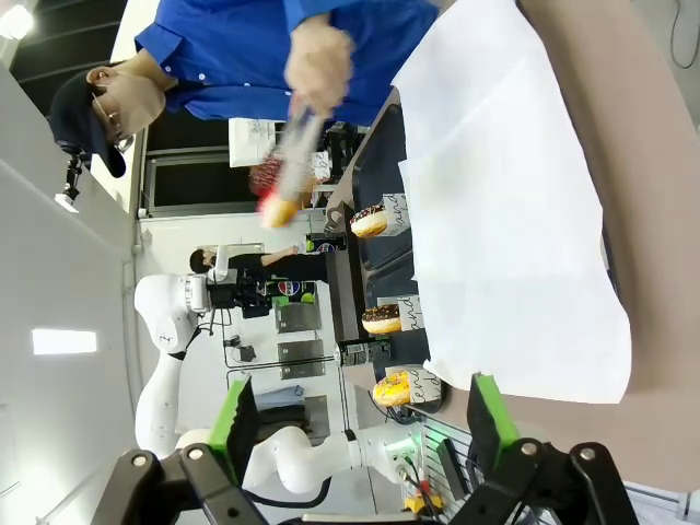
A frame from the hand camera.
Q1. Work out how far point (372, 197) is from the camera's viewpoint. No need to be exact.
A1. I'd say 0.8 m.

Q2. In terms of distance from the camera, by what margin does point (152, 182) exceed point (82, 276)? No need to be exact.
A2. Depth difference is 1.4 m.

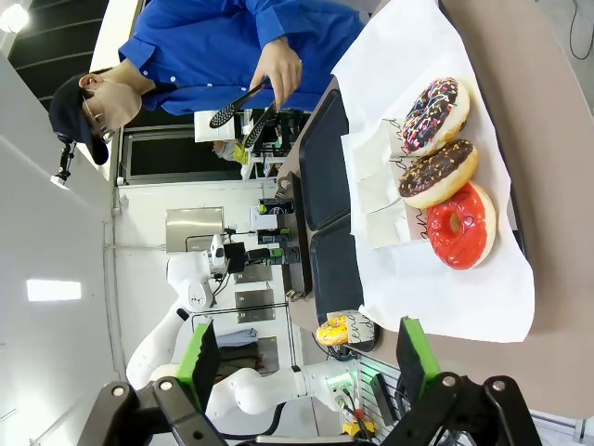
Q3. Work out how far point (437, 241) is from the camera's viewpoint. No need to be exact.
A3. I'd say 0.3 m.

Q4. In terms of distance from the camera, by what margin does point (107, 236) exceed point (38, 426)? No need to be exact.
A4. Depth difference is 1.5 m.

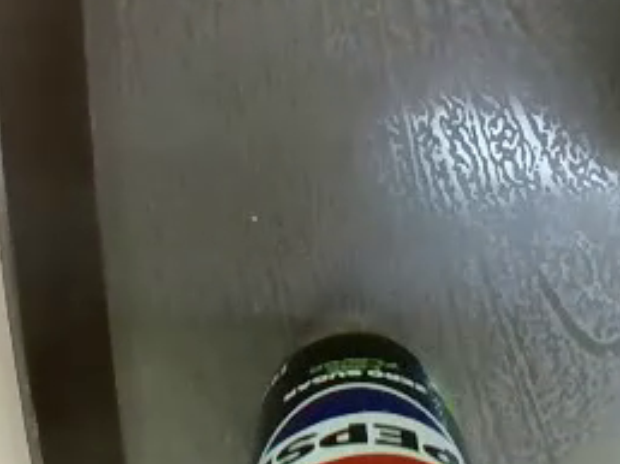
Q5. Work out how far point (167, 210) is from the camera's viewpoint. No need to be exact.
A5. I'd say 0.2 m.

